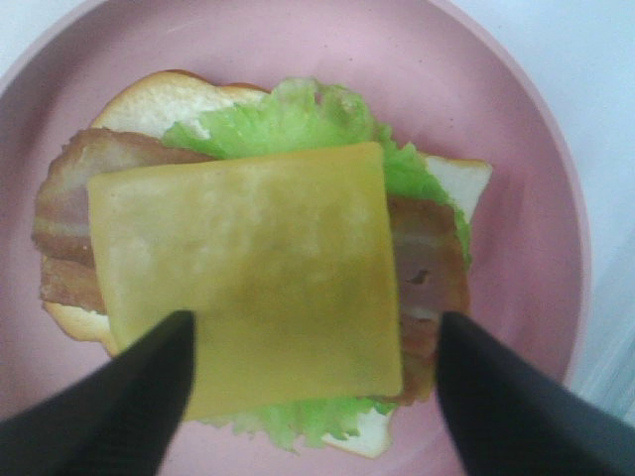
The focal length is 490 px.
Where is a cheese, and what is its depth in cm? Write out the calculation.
Pixel: (272, 245)
Edge pixels: (233, 159), (259, 405)
Span in the image = √((259 − 233)² + (405 − 159)²) = 247 px
Physical span ≈ 6.7 cm
Distance from the camera = focal length × physical span / span in the image = 490 × 6.7 / 247 = 13.3 cm
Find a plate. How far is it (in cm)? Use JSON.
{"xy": [433, 74], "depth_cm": 18.0}
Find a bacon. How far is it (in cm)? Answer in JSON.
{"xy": [95, 151], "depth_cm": 14.6}
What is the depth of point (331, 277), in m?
0.132
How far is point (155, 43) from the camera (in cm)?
17.1
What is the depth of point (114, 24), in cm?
16.0
